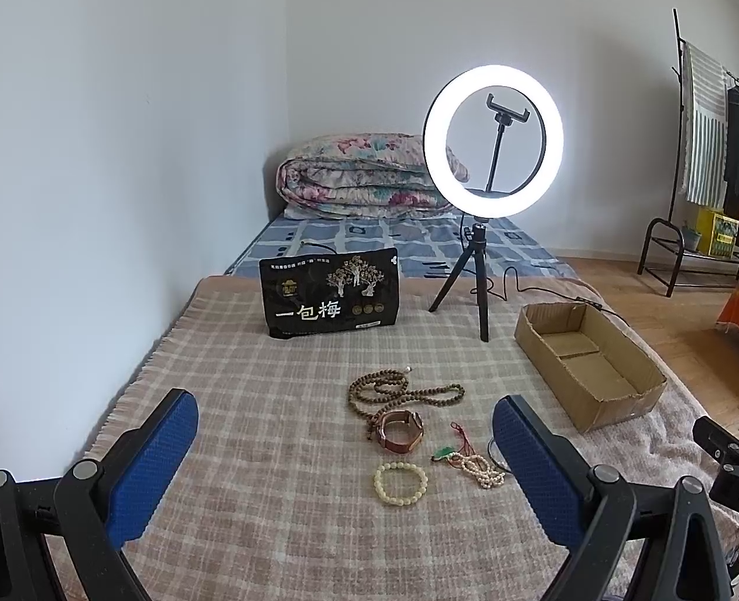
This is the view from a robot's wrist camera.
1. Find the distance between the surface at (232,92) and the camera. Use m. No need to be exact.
About 0.86 m
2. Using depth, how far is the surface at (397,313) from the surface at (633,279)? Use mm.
About 1841 mm
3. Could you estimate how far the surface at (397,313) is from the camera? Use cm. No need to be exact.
About 70 cm
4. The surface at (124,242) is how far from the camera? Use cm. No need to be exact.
About 47 cm
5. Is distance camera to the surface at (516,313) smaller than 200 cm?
Yes
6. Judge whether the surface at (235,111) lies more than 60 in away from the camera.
No
